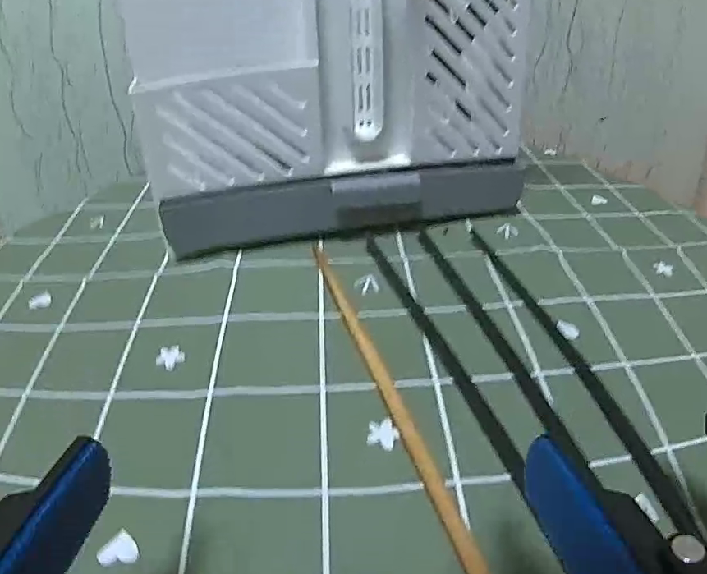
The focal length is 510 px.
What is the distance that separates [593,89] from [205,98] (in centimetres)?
66.2

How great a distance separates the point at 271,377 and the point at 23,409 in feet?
0.401

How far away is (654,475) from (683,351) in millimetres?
87

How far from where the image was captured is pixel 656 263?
0.945ft

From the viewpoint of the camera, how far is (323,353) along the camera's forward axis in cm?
22.9

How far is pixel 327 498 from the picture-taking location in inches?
6.65

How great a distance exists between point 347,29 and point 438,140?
0.090m

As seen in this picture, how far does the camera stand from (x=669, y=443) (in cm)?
17.9

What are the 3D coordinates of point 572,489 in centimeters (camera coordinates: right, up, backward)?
(4.4, -3.9, -8.7)

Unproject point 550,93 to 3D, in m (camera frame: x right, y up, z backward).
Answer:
(0.303, 0.294, -0.688)

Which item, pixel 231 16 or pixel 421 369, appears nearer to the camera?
pixel 421 369

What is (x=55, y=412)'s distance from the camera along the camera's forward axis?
0.645 feet

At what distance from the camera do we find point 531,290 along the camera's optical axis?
0.265 meters

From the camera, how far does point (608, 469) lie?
0.567 feet

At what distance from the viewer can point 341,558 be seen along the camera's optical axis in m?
0.150

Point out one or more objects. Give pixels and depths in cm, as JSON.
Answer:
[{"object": "white slatted utensil holder", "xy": [314, 87], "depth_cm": 26.1}, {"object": "wooden chopstick", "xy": [417, 448], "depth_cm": 18.3}, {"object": "green checked cloth", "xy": [232, 350], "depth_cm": 23.2}]

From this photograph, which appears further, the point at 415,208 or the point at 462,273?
the point at 415,208

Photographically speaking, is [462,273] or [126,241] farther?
[126,241]
